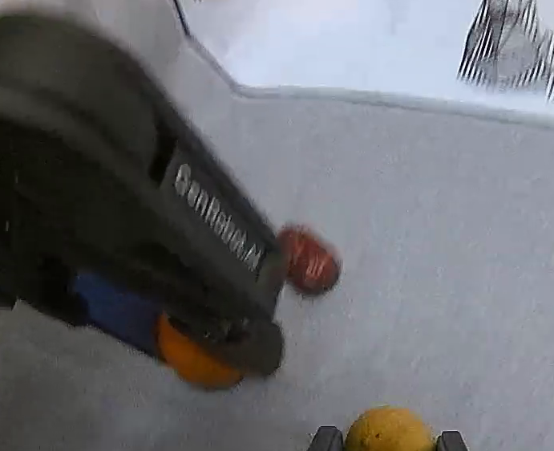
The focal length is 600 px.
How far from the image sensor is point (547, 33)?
0.35m

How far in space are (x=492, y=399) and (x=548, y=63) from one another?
238mm

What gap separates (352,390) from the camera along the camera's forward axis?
214 millimetres

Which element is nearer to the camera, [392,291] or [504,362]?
[504,362]

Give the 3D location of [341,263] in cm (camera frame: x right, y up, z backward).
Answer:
(2.8, -1.7, -26.3)

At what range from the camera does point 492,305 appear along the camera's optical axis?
0.745 ft

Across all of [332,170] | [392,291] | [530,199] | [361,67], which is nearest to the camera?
[392,291]

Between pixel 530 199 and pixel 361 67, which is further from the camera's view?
pixel 361 67

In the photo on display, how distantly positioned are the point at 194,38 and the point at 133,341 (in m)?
0.23

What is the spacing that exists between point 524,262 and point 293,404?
0.12 metres

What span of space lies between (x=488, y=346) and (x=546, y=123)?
160 millimetres

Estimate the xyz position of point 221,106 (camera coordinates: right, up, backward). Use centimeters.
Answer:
(-3.7, 7.6, -38.0)

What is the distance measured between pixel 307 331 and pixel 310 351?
0.034 ft

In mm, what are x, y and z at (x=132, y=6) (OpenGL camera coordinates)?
(-87, 127, -327)

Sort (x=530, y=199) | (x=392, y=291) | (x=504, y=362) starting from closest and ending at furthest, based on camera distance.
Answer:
1. (x=504, y=362)
2. (x=392, y=291)
3. (x=530, y=199)

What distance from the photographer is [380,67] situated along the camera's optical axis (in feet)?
1.23

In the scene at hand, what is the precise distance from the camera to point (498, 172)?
0.939ft

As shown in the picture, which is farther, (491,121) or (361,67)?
(361,67)

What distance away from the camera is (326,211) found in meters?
0.29

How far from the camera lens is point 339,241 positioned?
27.2 cm

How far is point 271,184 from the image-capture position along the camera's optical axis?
31.4 cm

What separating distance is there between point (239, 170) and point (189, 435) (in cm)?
15.8

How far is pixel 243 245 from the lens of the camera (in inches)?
4.92
